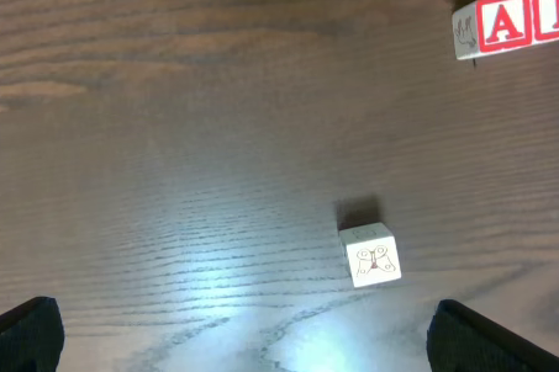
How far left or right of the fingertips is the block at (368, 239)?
Right: 3.1 in
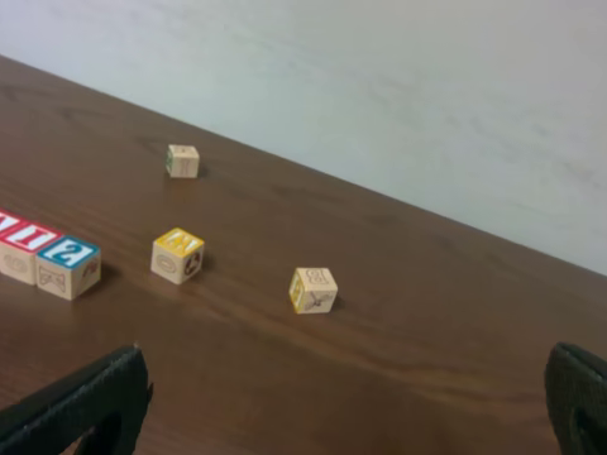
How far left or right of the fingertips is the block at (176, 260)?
Left: 5.3 in
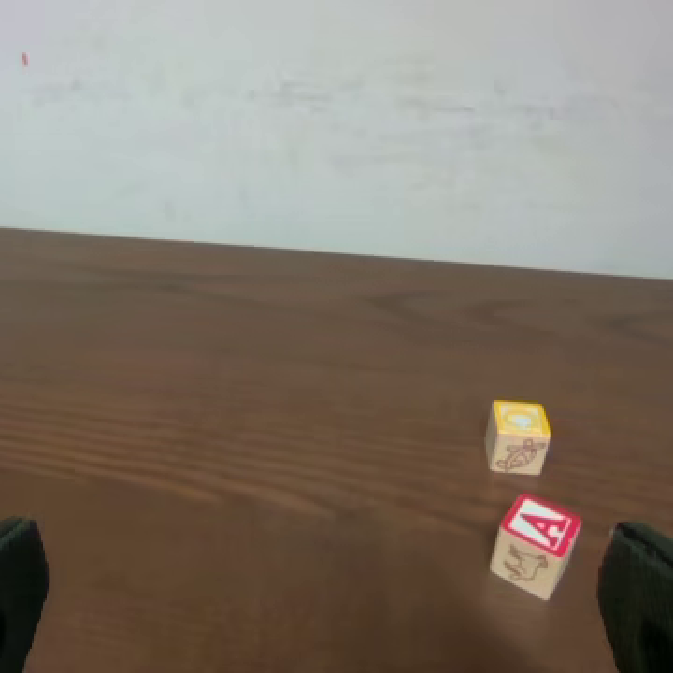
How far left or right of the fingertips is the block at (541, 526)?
Right: 4.1 in
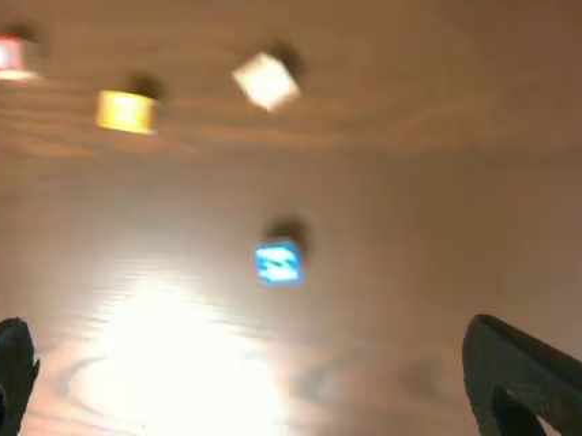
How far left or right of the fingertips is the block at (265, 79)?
Right: 0.7 in
